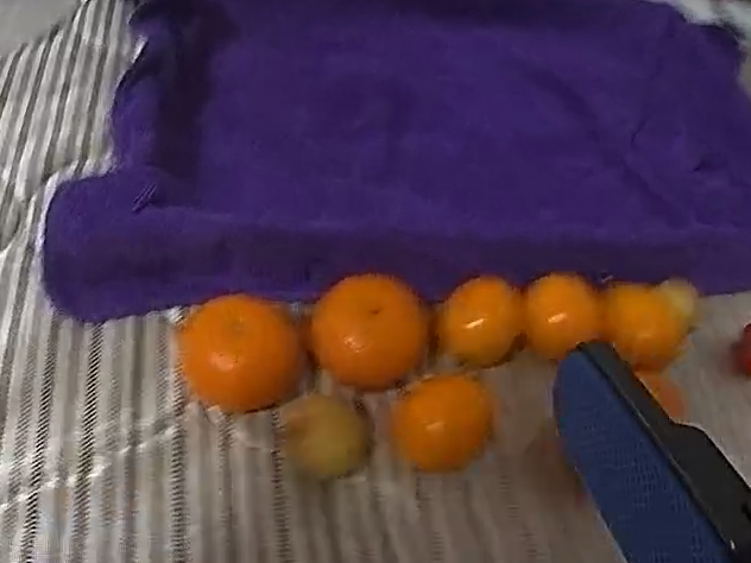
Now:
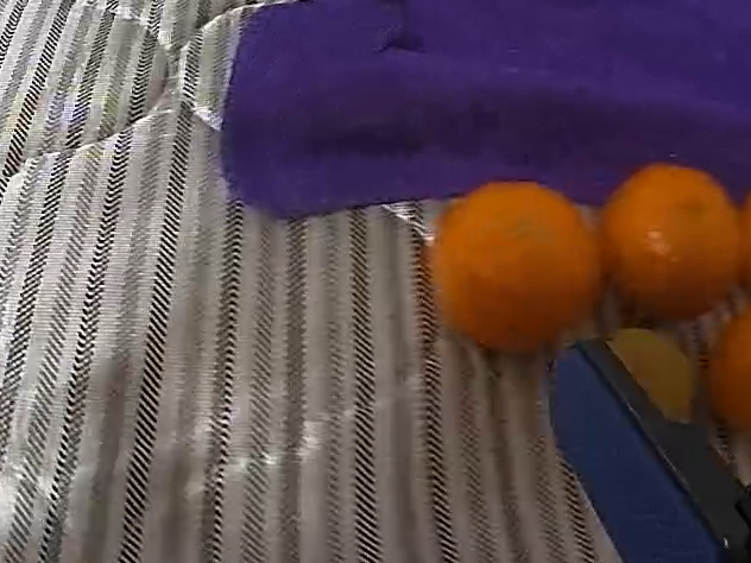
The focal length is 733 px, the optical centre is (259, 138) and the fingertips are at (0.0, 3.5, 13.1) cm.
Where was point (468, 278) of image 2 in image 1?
[200, 363]
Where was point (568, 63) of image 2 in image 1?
[337, 194]
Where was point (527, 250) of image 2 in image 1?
[241, 343]
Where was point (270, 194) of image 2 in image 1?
[75, 306]
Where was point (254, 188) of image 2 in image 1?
[65, 302]
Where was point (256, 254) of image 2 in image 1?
[68, 347]
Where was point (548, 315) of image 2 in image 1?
[254, 386]
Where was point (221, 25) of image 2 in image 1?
[56, 181]
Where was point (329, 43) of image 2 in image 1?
[110, 202]
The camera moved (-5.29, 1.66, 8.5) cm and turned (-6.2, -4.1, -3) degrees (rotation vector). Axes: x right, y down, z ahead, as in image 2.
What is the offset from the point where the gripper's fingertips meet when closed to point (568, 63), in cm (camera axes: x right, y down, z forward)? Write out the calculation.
Same point in image 1: (337, 194)
Lens distortion: too large to triangulate
Estimated depth ≈ 22.8 cm
Right of the camera ≈ 10.3 cm
Down from the camera ≈ -2.5 cm
From the fingertips = (right, down, depth) − fingertips = (10.3, -2.5, 22.8) − (0.0, 3.5, 13.1) = (10.3, -6.0, 9.7) cm
Between the fingers? no
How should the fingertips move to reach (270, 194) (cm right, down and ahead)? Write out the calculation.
Same point in image 1: (75, 306)
Lens distortion: small
Corrected for the turn = (75, 306) rotated by (6.2, 4.1, 3) degrees = (126, 214)
Parallax in x = 126 − 270 = -144 px
Pixels from centre = 126 − 259 = -133 px
Depth = (focal length × move right − pixels from centre × move ahead) / parallax = (733 × (-5.29) − (-133) × 8.5) / (-144) = (-3877.57 − (-1130.5)) / (-144) = -2747.07 / (-144) = 19.1 cm
Right of the camera = (x − centre x) × depth / focal length = (270 − 259) × 19.1 / 733 = 0.3 cm
Down from the camera = (y − centre y) × depth / focal length = (194 − 138) × 19.1 / 733 = 1.5 cm
From the fingertips = (right, down, depth) − fingertips = (0.3, 1.5, 19.1) − (0.0, 3.5, 13.1) = (0.3, -2.0, 6.0) cm
Between the fingers? no
